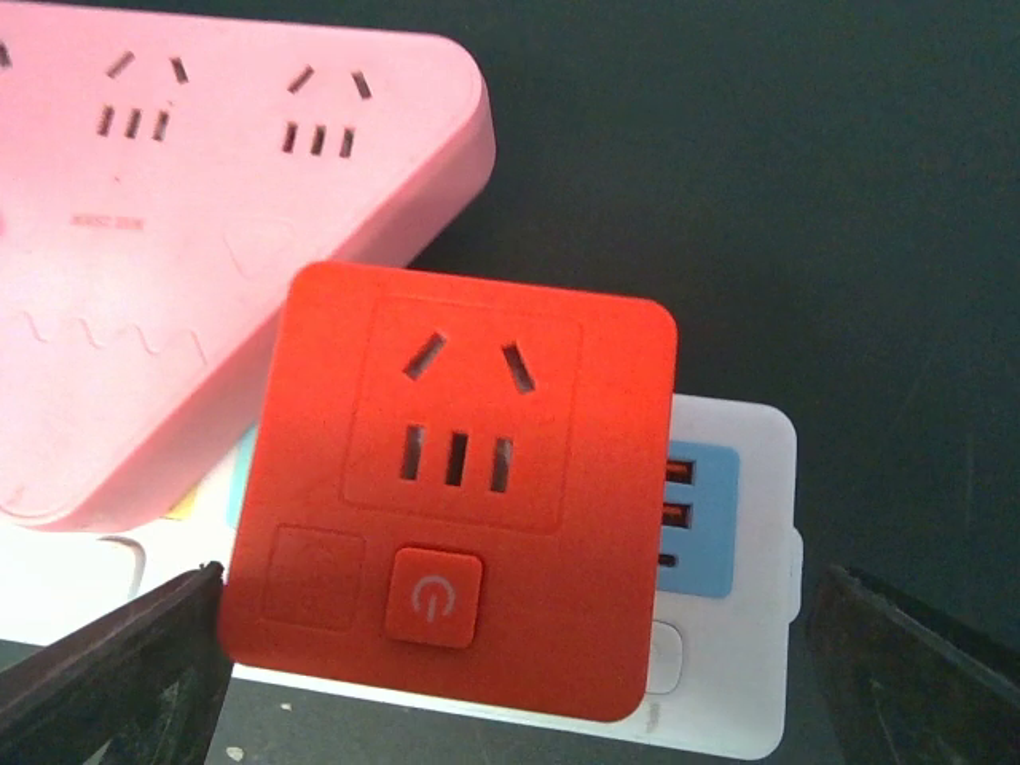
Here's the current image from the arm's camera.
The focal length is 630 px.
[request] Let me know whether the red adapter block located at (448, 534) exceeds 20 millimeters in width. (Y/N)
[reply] Y
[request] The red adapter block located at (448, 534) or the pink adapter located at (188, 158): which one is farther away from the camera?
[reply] The pink adapter.
